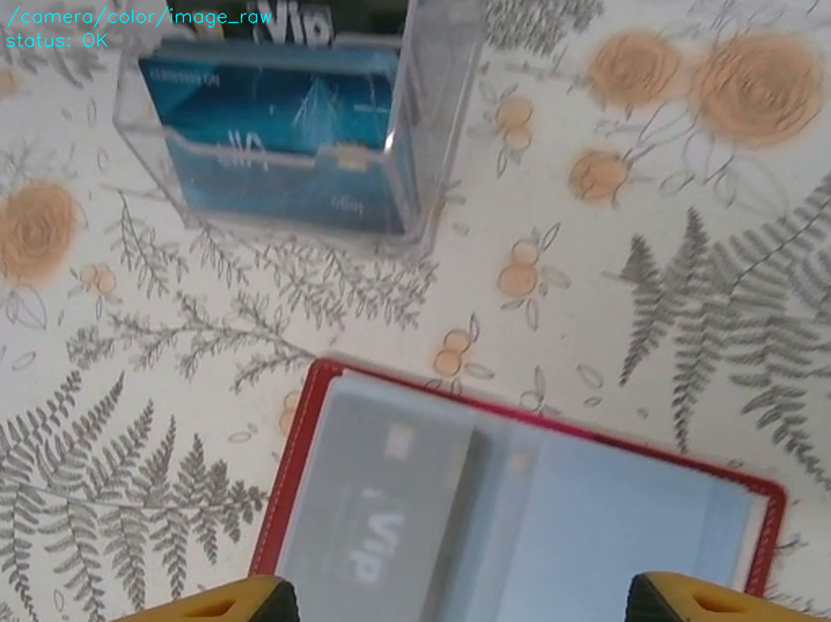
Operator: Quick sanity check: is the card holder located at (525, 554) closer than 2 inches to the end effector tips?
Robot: No
